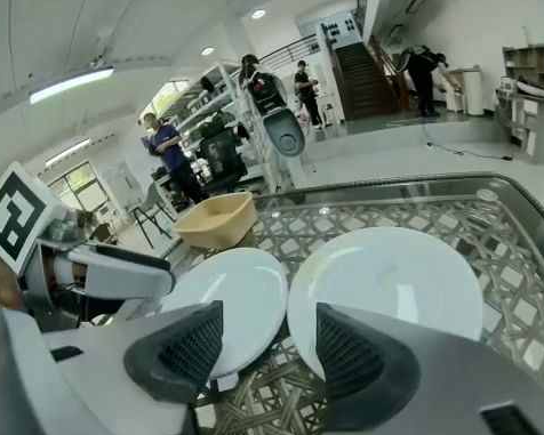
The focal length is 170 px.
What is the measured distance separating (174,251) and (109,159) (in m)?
6.144

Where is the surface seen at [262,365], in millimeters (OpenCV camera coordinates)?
(-7, 127, 120)

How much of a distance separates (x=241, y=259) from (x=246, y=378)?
0.131m

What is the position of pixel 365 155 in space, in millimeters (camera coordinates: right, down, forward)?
(1353, -894, 2265)

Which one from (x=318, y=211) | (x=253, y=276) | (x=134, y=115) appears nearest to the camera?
(x=253, y=276)

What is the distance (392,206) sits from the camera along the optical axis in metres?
0.223

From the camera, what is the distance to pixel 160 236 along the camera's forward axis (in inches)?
94.50

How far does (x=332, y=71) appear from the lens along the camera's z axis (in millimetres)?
3196

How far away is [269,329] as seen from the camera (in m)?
0.129

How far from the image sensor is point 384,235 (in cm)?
16.3

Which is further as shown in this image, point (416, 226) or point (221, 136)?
point (221, 136)

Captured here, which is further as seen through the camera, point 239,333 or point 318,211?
point 318,211

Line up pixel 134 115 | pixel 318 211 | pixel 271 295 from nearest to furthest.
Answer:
pixel 271 295
pixel 318 211
pixel 134 115

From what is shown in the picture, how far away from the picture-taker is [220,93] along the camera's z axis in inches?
84.04

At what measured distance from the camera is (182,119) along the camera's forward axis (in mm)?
2582

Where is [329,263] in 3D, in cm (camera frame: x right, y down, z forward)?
(5.9, 4.7, 16.9)

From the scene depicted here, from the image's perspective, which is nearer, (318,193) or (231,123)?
(318,193)

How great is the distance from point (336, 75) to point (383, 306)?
4919 millimetres

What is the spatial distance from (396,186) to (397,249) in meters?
0.149

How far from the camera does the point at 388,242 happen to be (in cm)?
15.8

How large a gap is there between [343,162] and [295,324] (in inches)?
101.42

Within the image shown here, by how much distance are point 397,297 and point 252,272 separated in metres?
0.152

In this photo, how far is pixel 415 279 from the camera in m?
0.127
